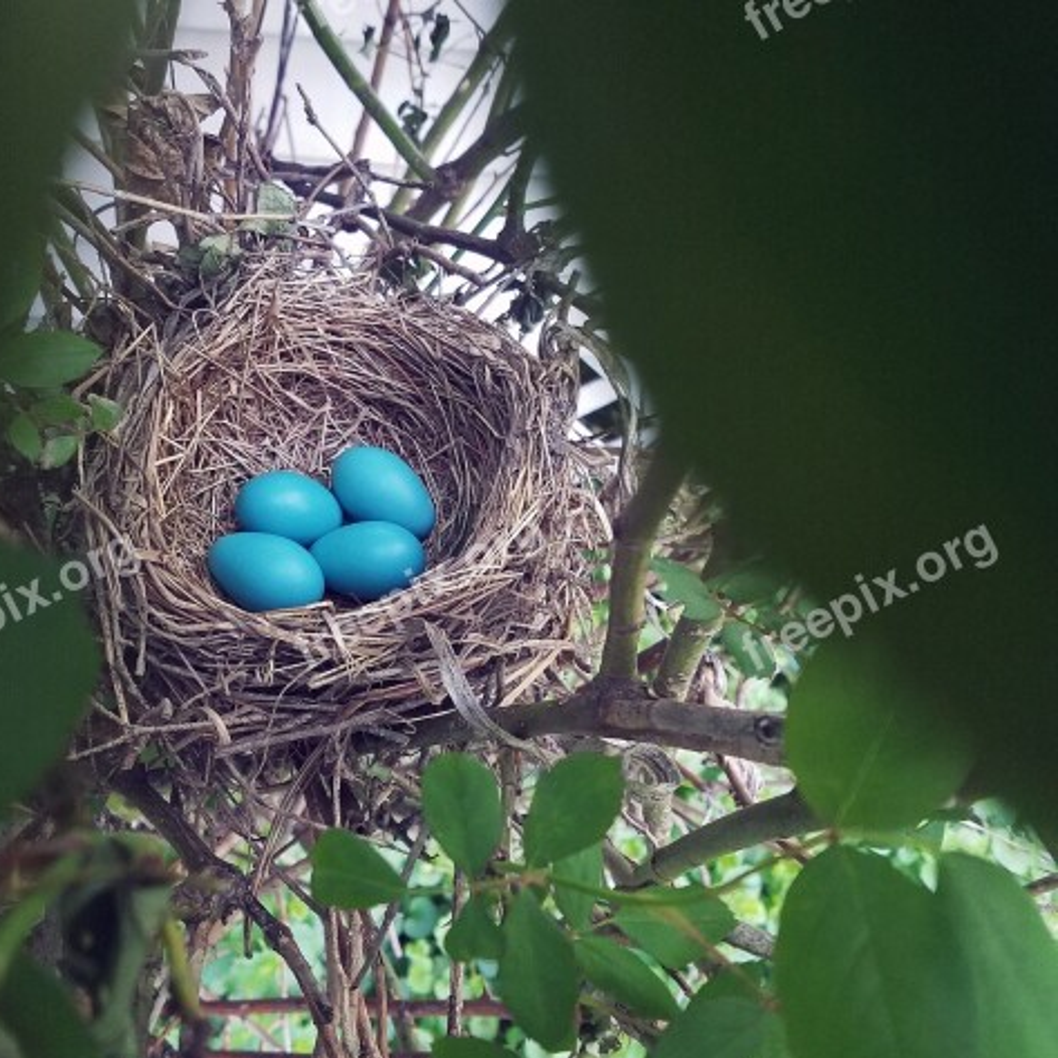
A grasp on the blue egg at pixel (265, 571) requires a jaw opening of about 1.8 cm.
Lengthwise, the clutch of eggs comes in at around 5.6 cm.
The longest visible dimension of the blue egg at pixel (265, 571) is 2.7 cm.
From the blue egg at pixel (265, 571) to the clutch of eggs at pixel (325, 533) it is 3.9 cm.
